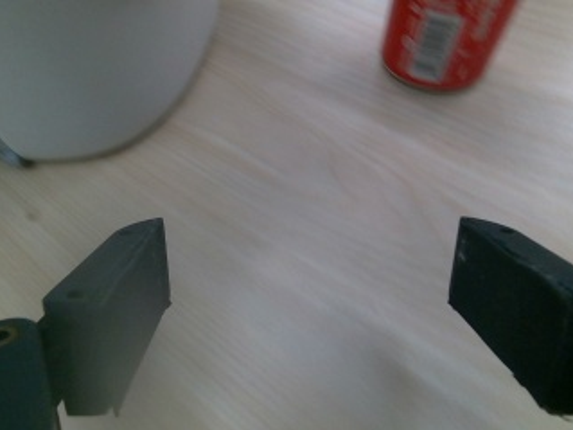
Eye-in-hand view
Relative to the camera, the spot at pixel (176, 247) sits at a depth of 6.3 inches.
In this image, the depth of the spot at pixel (554, 197) is roughly 6.7 inches.
The spot at pixel (176, 247) and the spot at pixel (38, 211) sit about 2.6 inches from each other.
The vector from the spot at pixel (105, 279) to the spot at pixel (554, 197) has a length of 7.1 inches.
From the viewpoint of this photo, the spot at pixel (372, 292) is 5.8 inches away.
A string stretched from the spot at pixel (83, 139) to the spot at pixel (372, 292) would measure 5.4 inches.
